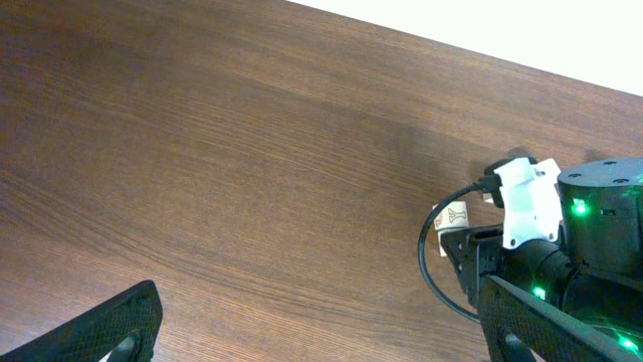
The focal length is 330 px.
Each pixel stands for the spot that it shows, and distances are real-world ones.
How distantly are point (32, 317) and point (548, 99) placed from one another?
0.72 meters

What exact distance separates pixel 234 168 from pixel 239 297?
0.520ft

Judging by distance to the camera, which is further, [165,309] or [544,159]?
[544,159]

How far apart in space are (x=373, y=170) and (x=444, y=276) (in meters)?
0.16

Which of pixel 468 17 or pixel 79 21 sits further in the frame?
pixel 79 21

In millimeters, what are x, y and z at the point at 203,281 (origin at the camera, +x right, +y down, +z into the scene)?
(-140, 117, 383)

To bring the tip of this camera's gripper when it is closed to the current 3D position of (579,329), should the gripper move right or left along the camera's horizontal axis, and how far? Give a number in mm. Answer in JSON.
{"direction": "right", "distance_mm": 54}

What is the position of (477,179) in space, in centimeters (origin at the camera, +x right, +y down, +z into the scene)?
(20.5, -0.3, 43.0)

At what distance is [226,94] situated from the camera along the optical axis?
17.74 inches

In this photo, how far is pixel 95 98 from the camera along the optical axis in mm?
442

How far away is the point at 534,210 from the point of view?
0.28 m

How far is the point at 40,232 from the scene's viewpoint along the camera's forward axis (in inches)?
15.39

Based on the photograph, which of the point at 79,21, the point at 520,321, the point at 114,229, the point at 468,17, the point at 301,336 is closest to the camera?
the point at 520,321

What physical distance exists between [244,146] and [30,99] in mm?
300

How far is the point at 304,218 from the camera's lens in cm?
40.8

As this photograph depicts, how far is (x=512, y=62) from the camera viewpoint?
1.579ft

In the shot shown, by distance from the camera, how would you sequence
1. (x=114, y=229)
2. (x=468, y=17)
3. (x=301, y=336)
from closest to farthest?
(x=301, y=336)
(x=114, y=229)
(x=468, y=17)

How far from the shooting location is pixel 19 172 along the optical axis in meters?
0.41

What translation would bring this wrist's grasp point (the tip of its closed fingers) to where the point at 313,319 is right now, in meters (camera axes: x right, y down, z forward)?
(-0.009, 0.125, 0.281)

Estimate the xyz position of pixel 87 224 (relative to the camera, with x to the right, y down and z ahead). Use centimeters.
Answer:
(-28.7, 5.3, 39.5)

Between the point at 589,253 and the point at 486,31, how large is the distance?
36.3 cm

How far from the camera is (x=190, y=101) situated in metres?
0.45

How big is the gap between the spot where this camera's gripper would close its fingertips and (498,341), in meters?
0.05

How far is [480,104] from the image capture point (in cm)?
46.0

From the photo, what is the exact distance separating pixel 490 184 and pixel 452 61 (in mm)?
259

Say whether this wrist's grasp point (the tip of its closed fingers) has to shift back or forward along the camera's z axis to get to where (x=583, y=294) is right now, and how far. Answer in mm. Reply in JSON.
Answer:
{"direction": "forward", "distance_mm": 117}

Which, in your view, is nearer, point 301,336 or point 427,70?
point 301,336
